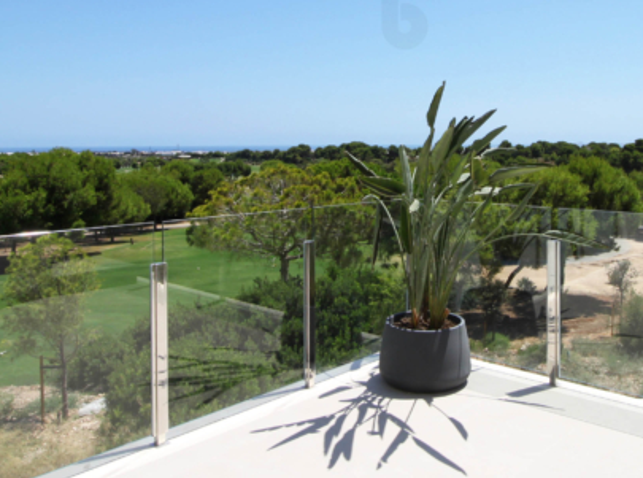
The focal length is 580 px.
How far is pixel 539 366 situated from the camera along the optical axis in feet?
12.6

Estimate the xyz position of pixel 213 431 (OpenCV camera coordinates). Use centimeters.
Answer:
(-52, 96, 317)

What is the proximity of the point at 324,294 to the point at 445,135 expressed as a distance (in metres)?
1.31

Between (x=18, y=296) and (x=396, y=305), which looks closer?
(x=18, y=296)

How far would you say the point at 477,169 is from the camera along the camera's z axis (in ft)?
12.1

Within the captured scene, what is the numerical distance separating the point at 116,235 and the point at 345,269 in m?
1.66

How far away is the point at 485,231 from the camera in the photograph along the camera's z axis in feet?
13.0

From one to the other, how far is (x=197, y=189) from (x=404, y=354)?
18875 millimetres

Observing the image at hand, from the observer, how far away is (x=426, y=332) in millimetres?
3484

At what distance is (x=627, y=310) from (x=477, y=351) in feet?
3.71

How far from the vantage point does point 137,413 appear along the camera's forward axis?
117 inches

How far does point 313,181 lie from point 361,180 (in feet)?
20.7

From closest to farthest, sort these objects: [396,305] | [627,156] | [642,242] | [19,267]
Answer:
[19,267], [642,242], [396,305], [627,156]

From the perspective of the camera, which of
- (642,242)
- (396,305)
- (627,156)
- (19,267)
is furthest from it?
(627,156)

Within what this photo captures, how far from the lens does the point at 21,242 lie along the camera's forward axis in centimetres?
257

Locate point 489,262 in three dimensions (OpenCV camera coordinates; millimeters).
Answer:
(1234, 173, 4096)

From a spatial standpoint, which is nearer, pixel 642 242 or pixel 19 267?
pixel 19 267

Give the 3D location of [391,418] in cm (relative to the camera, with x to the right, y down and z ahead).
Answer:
(40, 97, 324)

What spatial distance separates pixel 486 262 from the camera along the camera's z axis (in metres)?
4.11

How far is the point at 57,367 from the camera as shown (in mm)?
2706

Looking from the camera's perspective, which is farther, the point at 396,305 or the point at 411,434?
the point at 396,305

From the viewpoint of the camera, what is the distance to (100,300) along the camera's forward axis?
282 cm

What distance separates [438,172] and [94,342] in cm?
207
